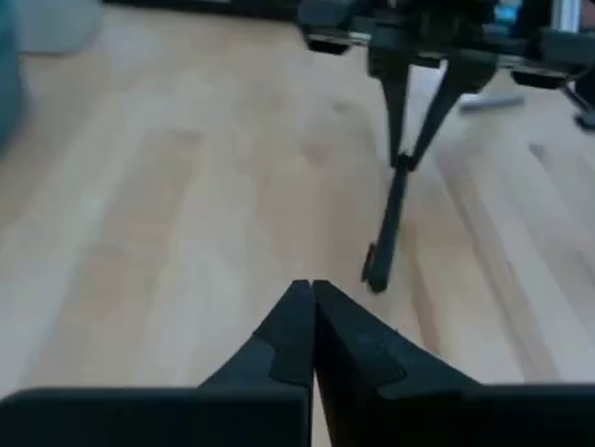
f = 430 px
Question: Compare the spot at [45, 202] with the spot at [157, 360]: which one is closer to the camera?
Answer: spot at [157, 360]

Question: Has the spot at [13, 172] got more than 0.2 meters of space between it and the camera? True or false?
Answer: true

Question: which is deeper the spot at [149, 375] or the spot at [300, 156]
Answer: spot at [300, 156]

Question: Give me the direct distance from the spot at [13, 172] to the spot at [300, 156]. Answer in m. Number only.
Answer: 0.200

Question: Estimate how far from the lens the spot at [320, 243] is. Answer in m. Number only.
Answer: 0.260

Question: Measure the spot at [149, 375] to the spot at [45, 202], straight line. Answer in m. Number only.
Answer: 0.141

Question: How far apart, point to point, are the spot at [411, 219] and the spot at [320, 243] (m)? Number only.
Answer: 0.069

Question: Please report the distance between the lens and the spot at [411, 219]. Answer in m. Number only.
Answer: 0.287

